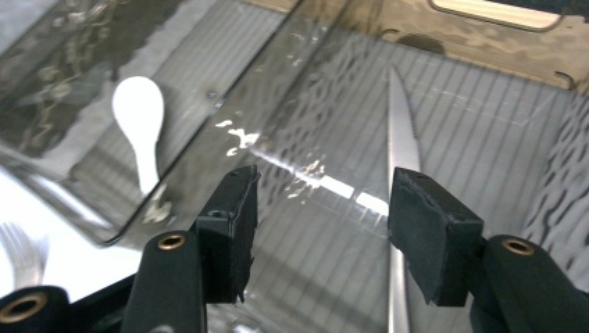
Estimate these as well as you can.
The point at [166, 128] appears at a camera distance of 26.8 cm.
In this image, the depth of the serrated knife at [402, 139] is roughly 22.0 cm.
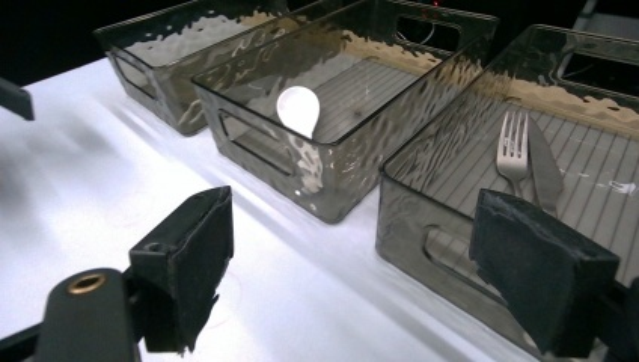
The point at [202, 343] appears at a camera distance of 19.3 cm.
In this image, the depth of the point at [190, 242] is roughly 6.7 cm.
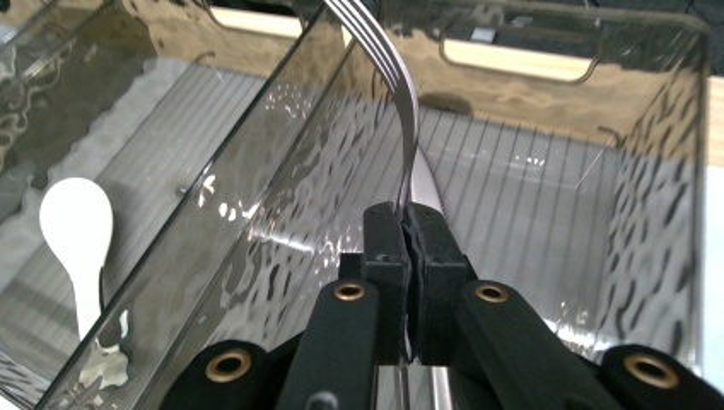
The point at [601, 29] appears at a camera distance of 18.0 cm.
In this image, the depth of the point at [57, 257] is roughly 24.3 cm.
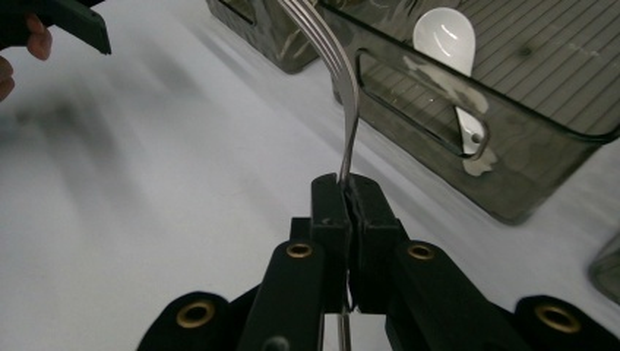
The point at [163, 255] appears at a camera distance of 19.6 cm.
In this image, the depth of the point at [535, 180] is roughly 13.6 cm.
